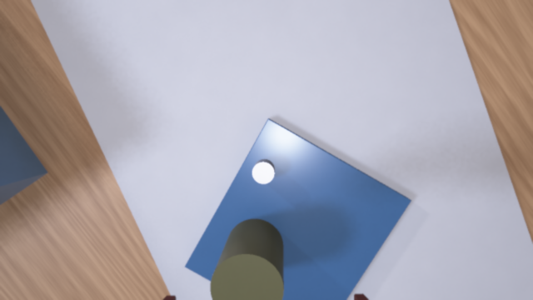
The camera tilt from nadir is 8°.
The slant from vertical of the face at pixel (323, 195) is 90°.
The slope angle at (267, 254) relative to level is 90°.
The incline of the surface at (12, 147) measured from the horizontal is 90°.
